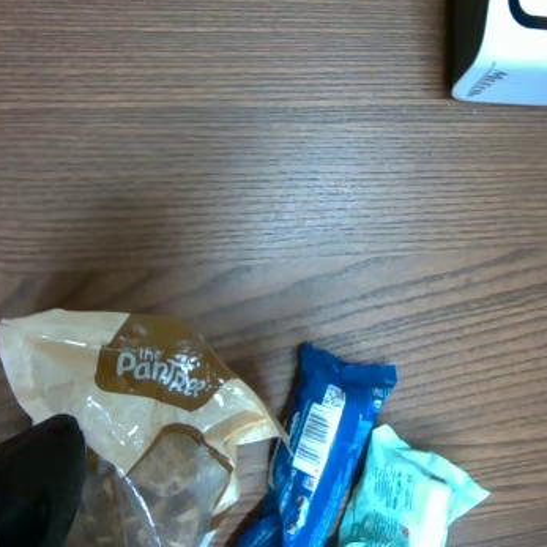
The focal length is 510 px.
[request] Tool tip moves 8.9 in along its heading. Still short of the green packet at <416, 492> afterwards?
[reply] no
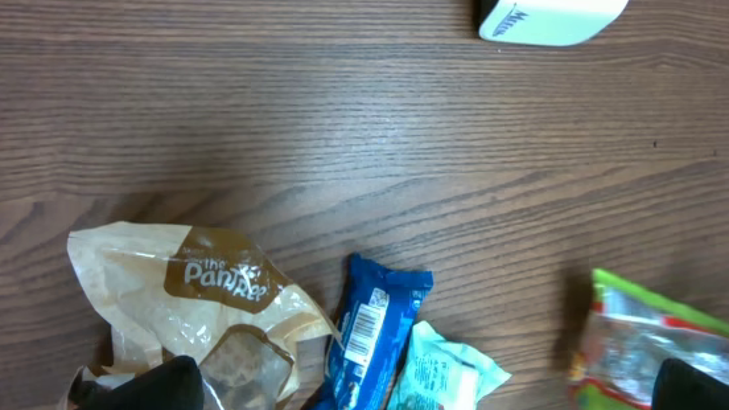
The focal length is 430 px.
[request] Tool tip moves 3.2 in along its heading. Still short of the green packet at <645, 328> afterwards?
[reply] yes
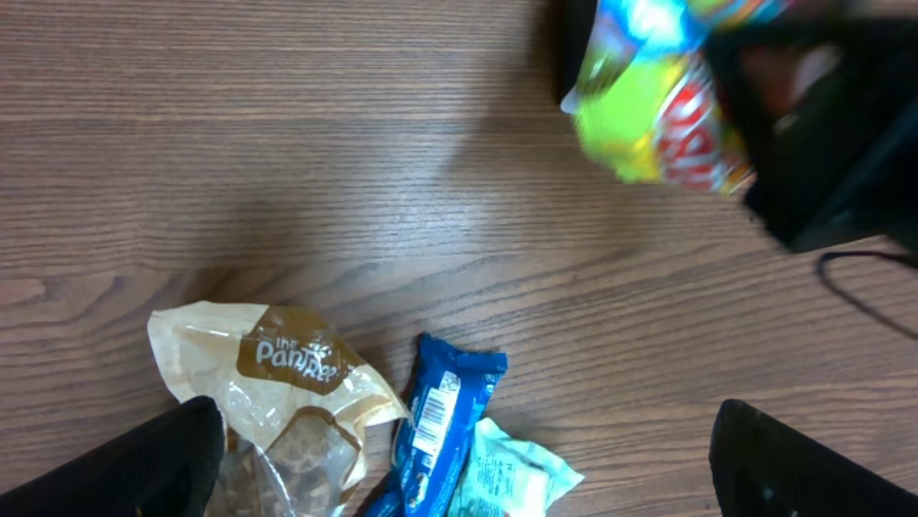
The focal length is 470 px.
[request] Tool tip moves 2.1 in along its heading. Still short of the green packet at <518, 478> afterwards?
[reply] yes
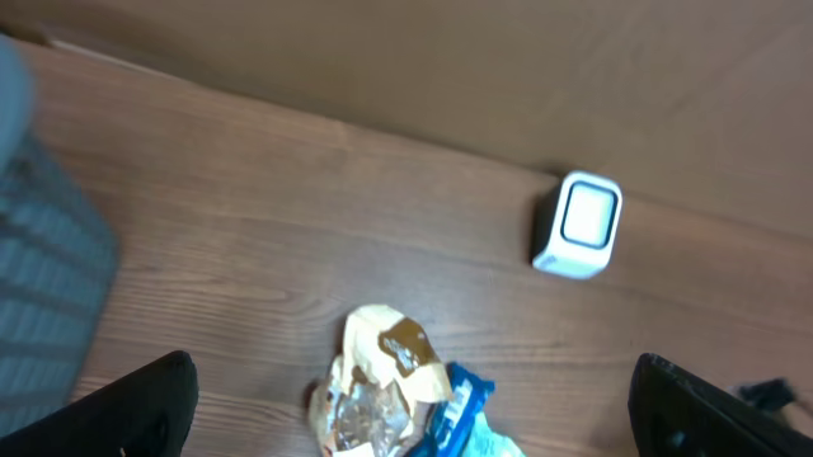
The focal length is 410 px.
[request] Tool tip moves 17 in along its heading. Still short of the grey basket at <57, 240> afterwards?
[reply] no
